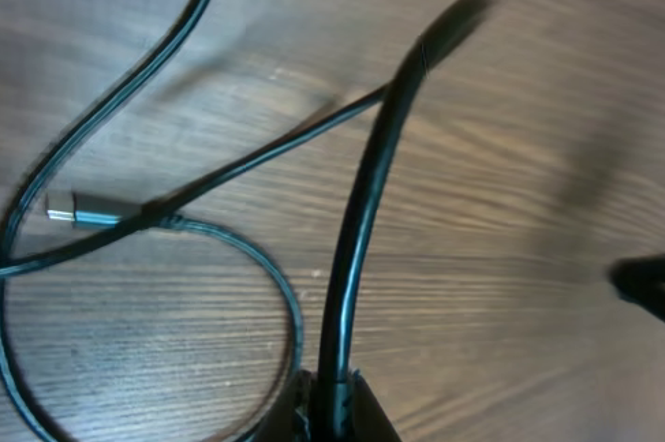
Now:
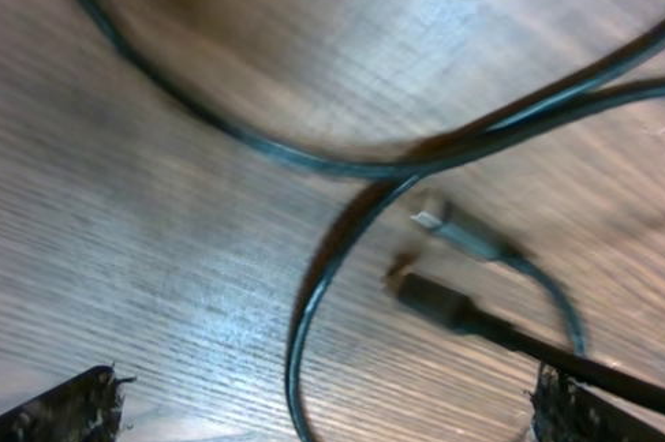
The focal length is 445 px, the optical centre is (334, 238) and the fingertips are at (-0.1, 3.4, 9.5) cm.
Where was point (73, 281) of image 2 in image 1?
out of view
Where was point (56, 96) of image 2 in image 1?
out of view
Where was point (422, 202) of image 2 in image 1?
[47, 204]
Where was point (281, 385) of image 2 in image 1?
[21, 421]
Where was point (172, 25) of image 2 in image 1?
out of view
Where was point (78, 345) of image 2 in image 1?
out of view
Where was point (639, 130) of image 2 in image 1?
[215, 93]
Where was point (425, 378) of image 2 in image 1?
[166, 351]
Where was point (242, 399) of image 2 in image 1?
out of view
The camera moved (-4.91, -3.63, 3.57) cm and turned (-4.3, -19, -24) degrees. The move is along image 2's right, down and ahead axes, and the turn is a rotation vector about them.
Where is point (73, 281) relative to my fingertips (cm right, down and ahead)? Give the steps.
In image 1: out of view, so can't triangulate
Estimated depth ≈ 12.5 cm
Right of the camera = (x − centre x) × depth / focal length = (73 − 334) × 12.5 / 445 = -7.3 cm
Down from the camera = (y − centre y) × depth / focal length = (281 − 238) × 12.5 / 445 = 1.2 cm
Offset = (right, down, depth) − fingertips = (-7.3, 1.2, 12.5) − (-0.1, 3.4, 9.5) = (-7.2, -2.2, 3.0) cm
Would the fingertips close on that exact spot? no
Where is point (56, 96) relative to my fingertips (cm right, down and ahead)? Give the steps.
In image 1: out of view, so can't triangulate
Estimated depth ≈ 10.4 cm
Right of the camera = (x − centre x) × depth / focal length = (56 − 334) × 10.4 / 445 = -6.5 cm
Down from the camera = (y − centre y) × depth / focal length = (96 − 238) × 10.4 / 445 = -3.3 cm
Offset = (right, down, depth) − fingertips = (-6.5, -3.3, 10.4) − (-0.1, 3.4, 9.5) = (-6.4, -6.7, 0.9) cm
Would the fingertips close on that exact spot? no
